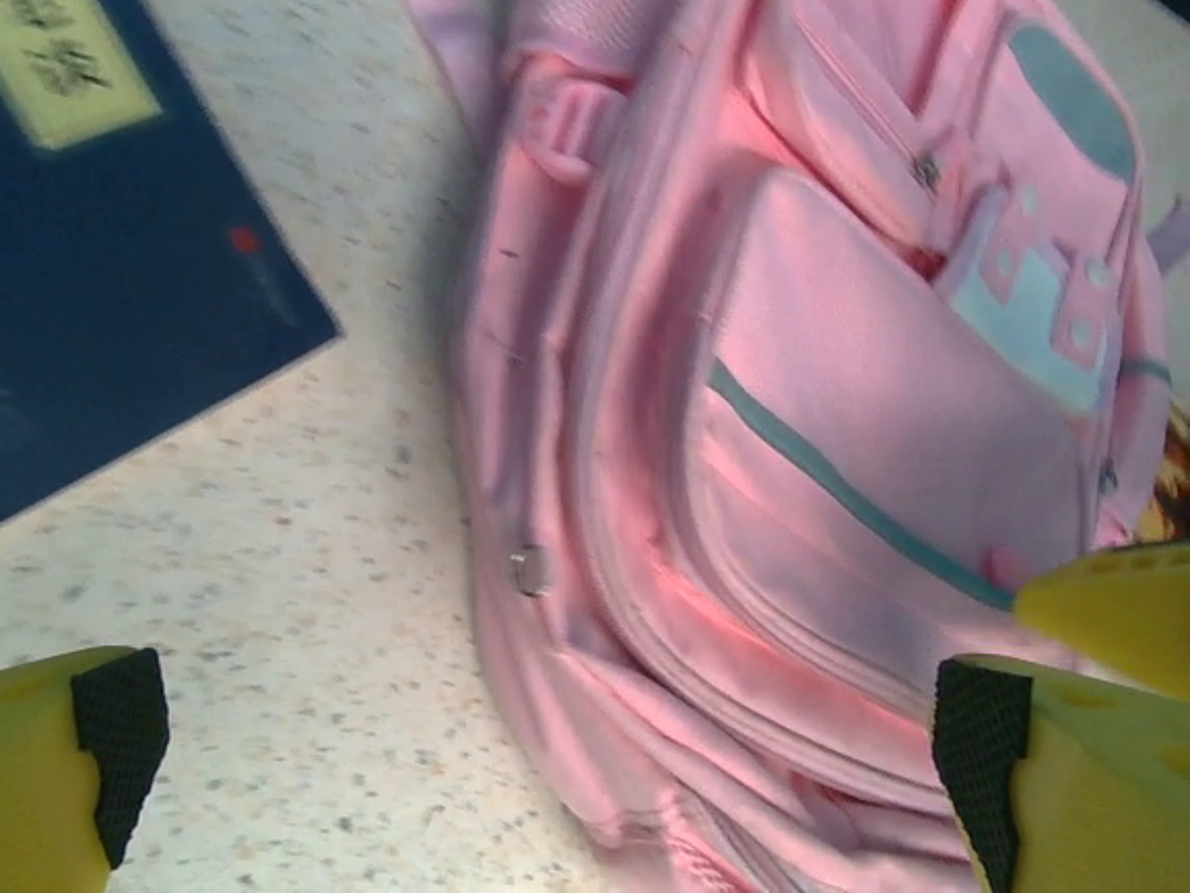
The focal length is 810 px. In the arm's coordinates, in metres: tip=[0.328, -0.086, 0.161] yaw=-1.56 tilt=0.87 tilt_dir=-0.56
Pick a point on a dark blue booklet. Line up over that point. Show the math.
Dark blue booklet: at (36, 254)
Going straight down, the gripper lands at: (248, 627)
Gap right in the image ≈ -0.061 m
Gap up in the image ≈ 0.092 m
Image right, in the arm's axes = (cos(yaw), sin(yaw)) = (cos(-1.56), sin(-1.56)) = (0.011, -1.000)
Image up, in the arm's axes = (-sin(yaw), cos(yaw)) = (1.000, 0.011)
Move = gap right × image right + gap up × image up = -0.061 × (0.011, -1.000) + 0.092 × (1.000, 0.011) = (0.091, 0.062) m
Goal = tip + move = (0.328, -0.086) + (0.091, 0.062) = (0.419, -0.024) m
Distance to move = √(0.091² + 0.062²) = 0.110 m
Already lined up (within 0.02 m)? 0.110 ≥ 0.02, so no
